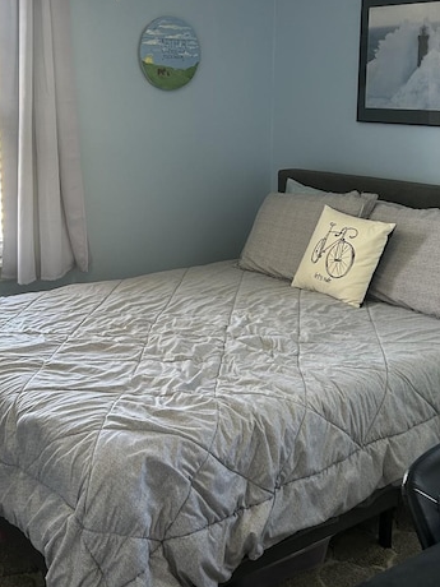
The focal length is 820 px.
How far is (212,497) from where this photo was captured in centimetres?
218

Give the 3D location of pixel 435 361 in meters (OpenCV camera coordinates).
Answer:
(0.73, 0.23, 2.86)

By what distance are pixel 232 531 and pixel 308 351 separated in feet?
2.59

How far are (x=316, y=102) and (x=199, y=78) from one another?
25.3 inches

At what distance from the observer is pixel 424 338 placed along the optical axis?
9.88 feet

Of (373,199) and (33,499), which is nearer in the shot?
(33,499)

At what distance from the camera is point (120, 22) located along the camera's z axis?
12.8 feet

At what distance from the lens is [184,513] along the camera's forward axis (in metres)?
2.13

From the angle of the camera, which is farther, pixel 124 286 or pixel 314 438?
pixel 124 286

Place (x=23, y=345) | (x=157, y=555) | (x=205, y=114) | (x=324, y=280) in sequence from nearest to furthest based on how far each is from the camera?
(x=157, y=555), (x=23, y=345), (x=324, y=280), (x=205, y=114)

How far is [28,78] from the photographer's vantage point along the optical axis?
3517 millimetres

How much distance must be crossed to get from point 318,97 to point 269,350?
6.39 feet

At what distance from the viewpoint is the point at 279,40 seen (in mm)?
4455

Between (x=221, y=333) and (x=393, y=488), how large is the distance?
777 mm

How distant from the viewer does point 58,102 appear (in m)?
3.67

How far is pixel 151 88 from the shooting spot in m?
4.08

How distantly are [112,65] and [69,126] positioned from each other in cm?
43

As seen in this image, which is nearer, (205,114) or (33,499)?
(33,499)

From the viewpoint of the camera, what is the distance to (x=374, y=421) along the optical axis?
2.61 m

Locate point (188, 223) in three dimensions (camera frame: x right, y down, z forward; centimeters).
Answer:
(-17, -38, 441)

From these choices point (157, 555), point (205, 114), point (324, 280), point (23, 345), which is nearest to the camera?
point (157, 555)

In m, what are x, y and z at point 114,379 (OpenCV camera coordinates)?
(-0.33, 0.26, 2.56)

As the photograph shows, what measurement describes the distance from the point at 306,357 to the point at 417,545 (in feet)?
2.43
